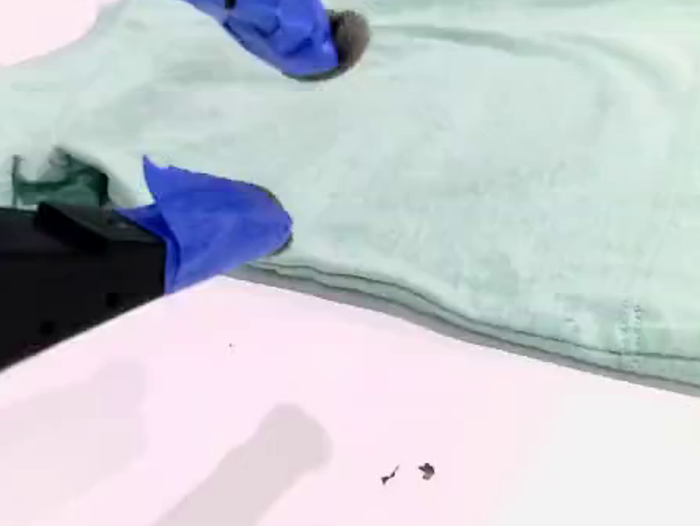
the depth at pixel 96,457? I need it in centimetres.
It's about 21.7 cm away.
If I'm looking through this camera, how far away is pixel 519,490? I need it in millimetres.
It's 191 mm away.
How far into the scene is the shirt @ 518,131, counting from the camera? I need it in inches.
It's roughly 12.2 in from the lens.
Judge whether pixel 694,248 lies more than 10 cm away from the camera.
Yes
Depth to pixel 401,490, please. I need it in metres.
Pixel 401,490 sits about 0.195 m away.
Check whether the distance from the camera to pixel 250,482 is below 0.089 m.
No
